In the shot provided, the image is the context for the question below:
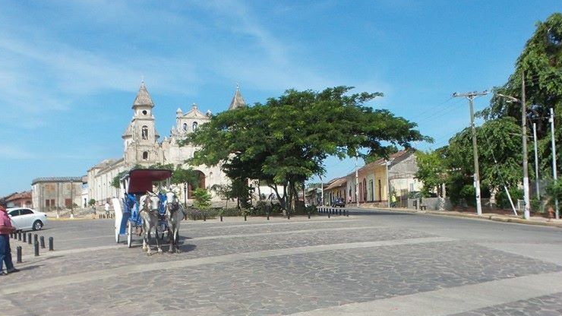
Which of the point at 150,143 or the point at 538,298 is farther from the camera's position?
the point at 150,143

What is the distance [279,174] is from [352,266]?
1865 centimetres

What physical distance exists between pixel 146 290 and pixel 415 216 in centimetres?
2488

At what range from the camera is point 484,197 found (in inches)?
1545

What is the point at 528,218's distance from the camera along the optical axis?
2851 cm

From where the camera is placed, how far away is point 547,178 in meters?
32.6

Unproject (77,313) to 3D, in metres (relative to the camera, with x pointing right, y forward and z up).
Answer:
(-2.74, 6.82, -2.09)

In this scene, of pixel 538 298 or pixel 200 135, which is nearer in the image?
pixel 538 298

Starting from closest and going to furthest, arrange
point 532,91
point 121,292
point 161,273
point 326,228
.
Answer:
point 121,292 < point 161,273 < point 326,228 < point 532,91

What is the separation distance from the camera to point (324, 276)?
914 centimetres

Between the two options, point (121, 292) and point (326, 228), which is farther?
point (326, 228)

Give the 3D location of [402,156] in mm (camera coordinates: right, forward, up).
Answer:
(14324, 61603, 131)

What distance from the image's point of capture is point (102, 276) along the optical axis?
970cm

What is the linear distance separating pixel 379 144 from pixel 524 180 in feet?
27.2

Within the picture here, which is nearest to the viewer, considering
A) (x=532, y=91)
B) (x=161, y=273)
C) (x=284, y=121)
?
(x=161, y=273)

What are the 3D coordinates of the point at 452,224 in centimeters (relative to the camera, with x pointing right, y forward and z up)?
(750, 2286, -292)

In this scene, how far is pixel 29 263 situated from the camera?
491 inches

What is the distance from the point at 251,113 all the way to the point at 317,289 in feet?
78.1

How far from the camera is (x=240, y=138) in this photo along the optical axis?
29864 mm

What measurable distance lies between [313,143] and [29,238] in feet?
51.1

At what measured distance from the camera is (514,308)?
6654mm

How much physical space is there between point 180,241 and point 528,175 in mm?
24793

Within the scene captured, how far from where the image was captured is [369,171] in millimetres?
68300
